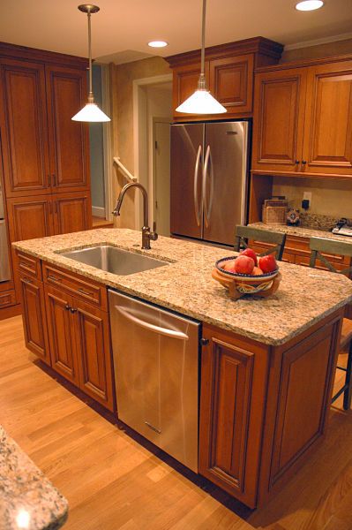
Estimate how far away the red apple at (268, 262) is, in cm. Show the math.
Opposite edges: (258, 264), (276, 264)
Real size ≈ 7.9 cm
Size in the image = 276 - 258 = 18 px
Focal length ≈ 420 px
Distance from the camera = focal length · real size / size in the image = 420 · 7.9 / 18 = 184.3 cm
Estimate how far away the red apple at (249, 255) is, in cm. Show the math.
Opposite edges: (241, 251), (257, 265)
Real size ≈ 9.5 cm
Size in the image = √((257 - 241)² + (265 - 251)²) = 21 px
Distance from the camera = focal length · real size / size in the image = 420 · 9.5 / 21 = 190.0 cm
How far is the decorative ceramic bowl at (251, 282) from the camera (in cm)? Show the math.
Opposite edges: (212, 272), (278, 287)
Real size ≈ 28.6 cm
Size in the image = √((278 - 212)² + (287 - 272)²) = 68 px
Distance from the camera = focal length · real size / size in the image = 420 · 28.6 / 68 = 176.6 cm
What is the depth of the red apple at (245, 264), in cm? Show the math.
Opposite edges: (234, 264), (254, 264)
Real size ≈ 8.5 cm
Size in the image = 254 - 234 = 20 px
Distance from the camera = focal length · real size / size in the image = 420 · 8.5 / 20 = 178.5 cm
